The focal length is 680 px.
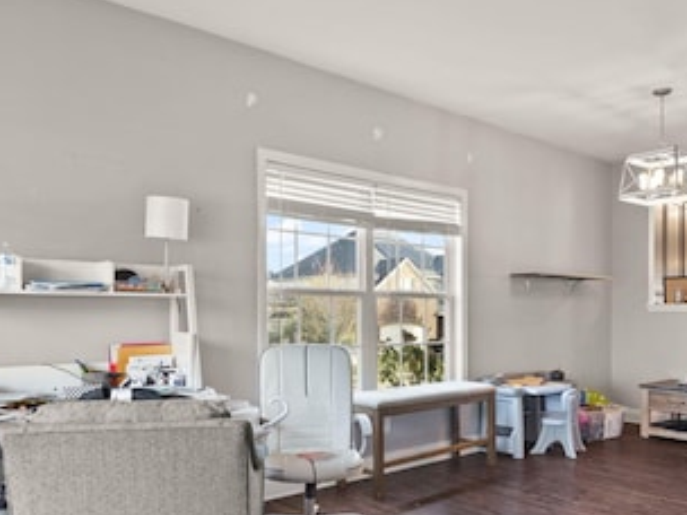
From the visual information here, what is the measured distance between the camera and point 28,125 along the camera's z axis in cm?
359

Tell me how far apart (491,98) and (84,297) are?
3273 millimetres

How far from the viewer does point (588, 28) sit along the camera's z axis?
3.94 metres

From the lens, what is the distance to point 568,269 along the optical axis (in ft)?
21.6

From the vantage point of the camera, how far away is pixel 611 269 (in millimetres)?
7097

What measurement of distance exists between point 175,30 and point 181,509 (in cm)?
289

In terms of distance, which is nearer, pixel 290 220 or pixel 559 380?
pixel 290 220

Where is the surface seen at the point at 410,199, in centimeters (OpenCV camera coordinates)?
(53, -43, 526)

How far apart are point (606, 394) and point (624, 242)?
1.64 m

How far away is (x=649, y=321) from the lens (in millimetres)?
6726

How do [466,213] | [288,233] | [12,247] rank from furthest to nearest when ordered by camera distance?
[466,213]
[288,233]
[12,247]

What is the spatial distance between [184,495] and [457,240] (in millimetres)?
3776

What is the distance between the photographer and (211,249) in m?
4.14

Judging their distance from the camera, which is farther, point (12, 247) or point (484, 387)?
point (484, 387)

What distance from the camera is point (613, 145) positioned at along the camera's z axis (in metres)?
6.49

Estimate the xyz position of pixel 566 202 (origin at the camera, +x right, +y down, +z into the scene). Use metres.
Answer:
(2.24, -0.54, 6.63)

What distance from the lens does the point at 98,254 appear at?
12.2 ft

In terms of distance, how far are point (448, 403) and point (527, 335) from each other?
5.62 feet

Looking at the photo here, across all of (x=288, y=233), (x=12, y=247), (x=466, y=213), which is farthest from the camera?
(x=466, y=213)

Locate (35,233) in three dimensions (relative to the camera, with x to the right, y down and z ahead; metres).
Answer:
(-1.51, -0.10, 3.56)

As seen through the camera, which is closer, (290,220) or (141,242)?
(141,242)

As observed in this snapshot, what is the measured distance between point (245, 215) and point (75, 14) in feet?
4.43

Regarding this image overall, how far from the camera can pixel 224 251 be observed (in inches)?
165
